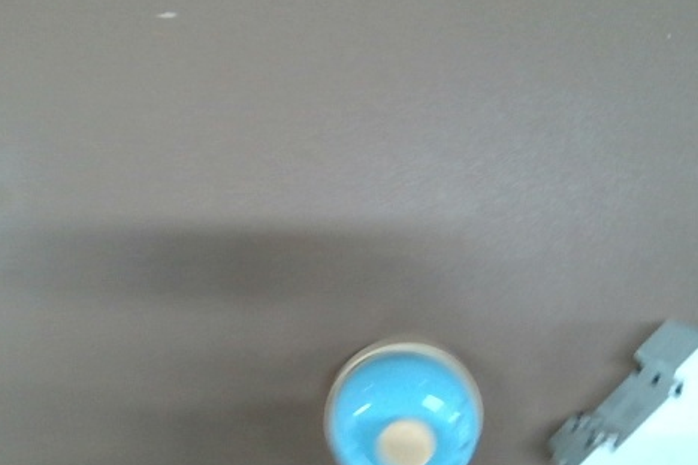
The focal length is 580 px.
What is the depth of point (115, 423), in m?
0.262
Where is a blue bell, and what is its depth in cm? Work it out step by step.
Pixel: (401, 420)
Endpoints: (326, 420), (482, 420)
Size in the image = 482 − 326 = 156 px
Real size ≈ 6.2 cm
Distance = focal length × real size ÷ size in the image = 580 × 6.2 ÷ 156 = 23.1 cm
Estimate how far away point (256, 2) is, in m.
0.236
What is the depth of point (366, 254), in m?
0.246
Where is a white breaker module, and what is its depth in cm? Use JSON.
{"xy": [686, 438], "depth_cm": 21.1}
